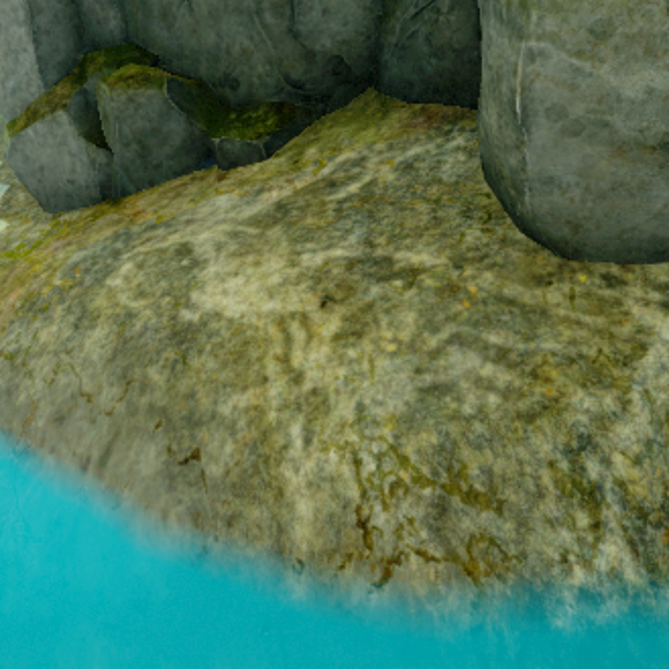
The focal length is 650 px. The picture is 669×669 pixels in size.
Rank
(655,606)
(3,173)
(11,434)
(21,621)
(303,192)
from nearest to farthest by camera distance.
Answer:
(655,606) < (21,621) < (11,434) < (303,192) < (3,173)

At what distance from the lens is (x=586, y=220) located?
5.32 metres

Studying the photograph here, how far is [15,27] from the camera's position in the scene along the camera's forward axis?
27.5ft

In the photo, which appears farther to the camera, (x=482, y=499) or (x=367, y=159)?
(x=367, y=159)

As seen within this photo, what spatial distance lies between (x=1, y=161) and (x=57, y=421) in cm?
939

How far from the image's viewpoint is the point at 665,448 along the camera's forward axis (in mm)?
4848

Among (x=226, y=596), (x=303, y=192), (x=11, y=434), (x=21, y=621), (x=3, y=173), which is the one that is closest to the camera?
(x=226, y=596)

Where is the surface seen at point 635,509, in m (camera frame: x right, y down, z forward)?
(1.89, 1.10, 4.84)

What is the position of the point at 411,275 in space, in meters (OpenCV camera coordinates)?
(0.62, -0.55, 5.87)

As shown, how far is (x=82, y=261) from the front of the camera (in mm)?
7788

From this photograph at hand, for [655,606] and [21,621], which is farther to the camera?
[21,621]

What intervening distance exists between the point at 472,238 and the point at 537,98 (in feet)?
5.28

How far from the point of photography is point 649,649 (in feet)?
15.9

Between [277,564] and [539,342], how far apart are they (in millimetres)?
2598

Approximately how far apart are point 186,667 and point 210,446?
68.1 inches

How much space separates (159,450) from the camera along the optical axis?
5804 mm

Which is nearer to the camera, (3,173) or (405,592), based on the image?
(405,592)

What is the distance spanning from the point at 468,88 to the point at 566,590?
17.0 feet

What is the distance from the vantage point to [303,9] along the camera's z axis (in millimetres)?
7821

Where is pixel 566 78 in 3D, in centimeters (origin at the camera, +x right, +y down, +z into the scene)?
(151, -175, 454)

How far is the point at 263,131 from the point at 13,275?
395 cm

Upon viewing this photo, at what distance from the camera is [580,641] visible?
488 centimetres

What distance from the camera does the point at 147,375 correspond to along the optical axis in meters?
6.10
